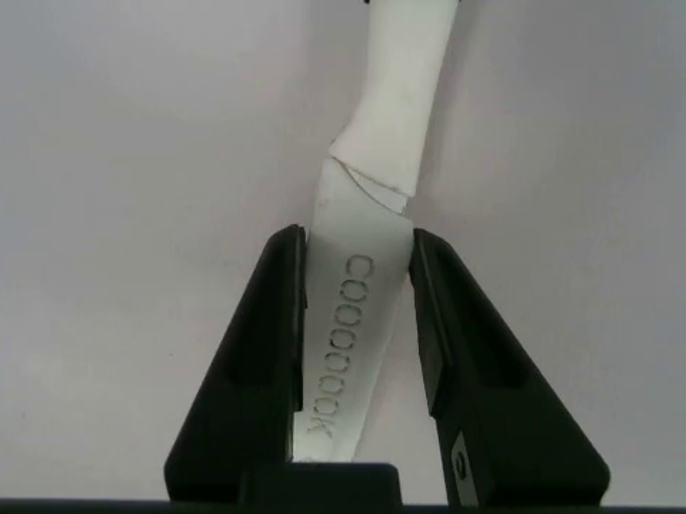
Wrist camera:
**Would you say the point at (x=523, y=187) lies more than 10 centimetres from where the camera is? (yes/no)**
yes

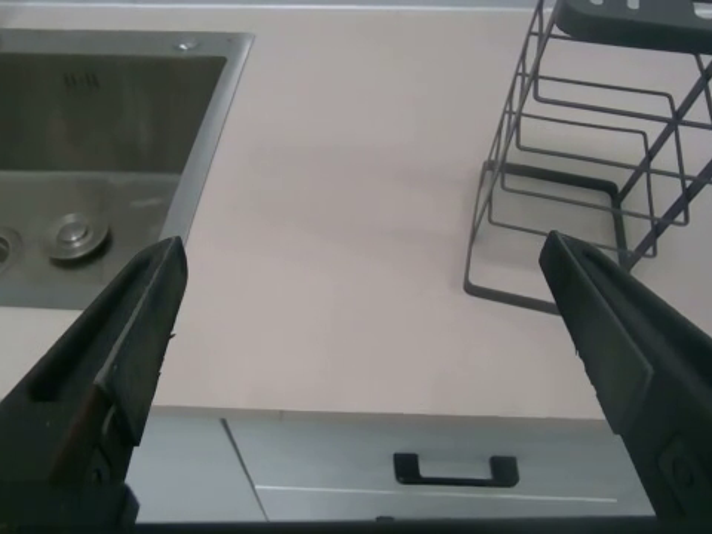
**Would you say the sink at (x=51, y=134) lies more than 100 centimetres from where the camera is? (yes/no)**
no

